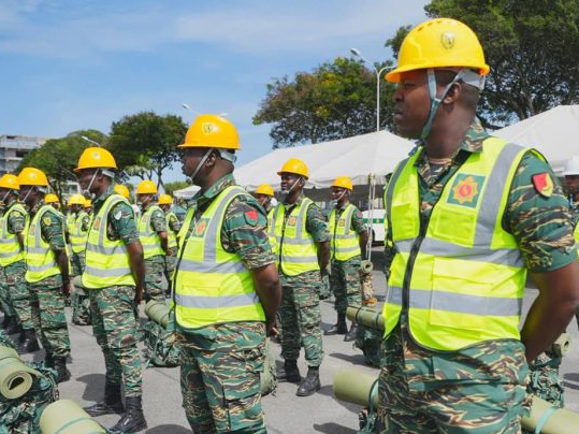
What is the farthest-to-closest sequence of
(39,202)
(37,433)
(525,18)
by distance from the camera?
(525,18) > (39,202) > (37,433)

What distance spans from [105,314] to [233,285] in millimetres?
2252

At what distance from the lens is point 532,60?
2587cm

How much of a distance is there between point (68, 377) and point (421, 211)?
6.13 metres

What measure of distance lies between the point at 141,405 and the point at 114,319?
0.85m

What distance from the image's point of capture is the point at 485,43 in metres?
25.2

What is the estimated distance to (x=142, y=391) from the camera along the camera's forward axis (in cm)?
589

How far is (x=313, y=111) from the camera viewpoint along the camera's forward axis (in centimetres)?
3573

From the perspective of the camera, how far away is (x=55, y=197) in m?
11.2

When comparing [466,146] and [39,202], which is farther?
[39,202]

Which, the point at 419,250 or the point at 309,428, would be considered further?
the point at 309,428

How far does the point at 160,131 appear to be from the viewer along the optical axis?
51.2 metres

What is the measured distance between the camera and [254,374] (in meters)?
3.38

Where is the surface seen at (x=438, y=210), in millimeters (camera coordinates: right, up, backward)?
(534, 24, -2065)

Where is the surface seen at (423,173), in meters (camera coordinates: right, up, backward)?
(0.51, 0.16, -2.20)

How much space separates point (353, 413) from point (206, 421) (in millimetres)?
2215

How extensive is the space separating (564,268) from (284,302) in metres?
4.80

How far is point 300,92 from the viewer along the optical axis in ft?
119

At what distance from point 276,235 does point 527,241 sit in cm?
539

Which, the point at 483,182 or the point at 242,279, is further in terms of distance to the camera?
the point at 242,279

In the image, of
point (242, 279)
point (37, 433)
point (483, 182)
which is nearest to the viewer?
point (483, 182)

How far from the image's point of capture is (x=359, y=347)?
7488 mm

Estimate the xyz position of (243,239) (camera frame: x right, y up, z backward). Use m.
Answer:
(-0.25, -0.13, -3.41)
